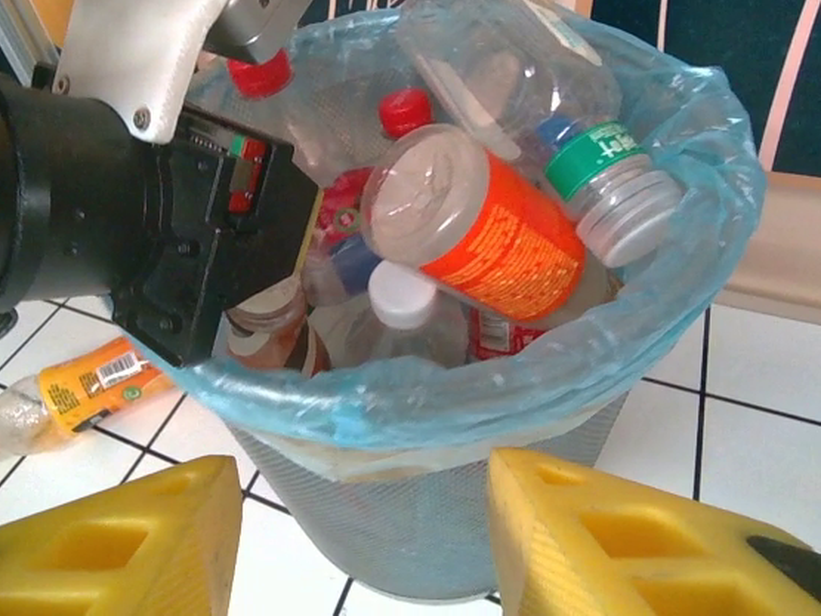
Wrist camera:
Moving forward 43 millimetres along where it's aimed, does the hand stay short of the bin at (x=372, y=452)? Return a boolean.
True
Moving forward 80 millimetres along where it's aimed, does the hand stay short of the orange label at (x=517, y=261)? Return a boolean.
True
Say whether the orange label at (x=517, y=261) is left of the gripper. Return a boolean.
False
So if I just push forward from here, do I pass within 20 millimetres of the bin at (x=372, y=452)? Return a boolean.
False
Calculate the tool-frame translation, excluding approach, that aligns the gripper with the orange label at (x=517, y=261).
Right: 59 millimetres / down: 21 millimetres
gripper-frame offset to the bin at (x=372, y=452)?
Right: 5 millimetres / down: 48 millimetres / forward: 56 millimetres
